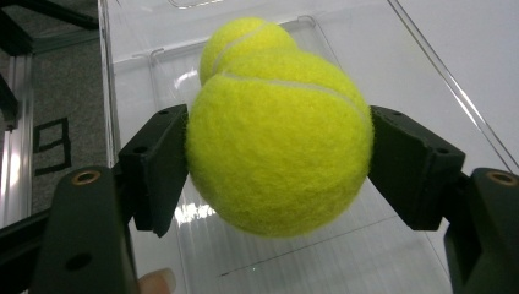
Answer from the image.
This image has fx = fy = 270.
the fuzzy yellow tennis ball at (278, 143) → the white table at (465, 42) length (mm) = 243
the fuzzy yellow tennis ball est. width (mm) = 66
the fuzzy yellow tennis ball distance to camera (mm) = 80
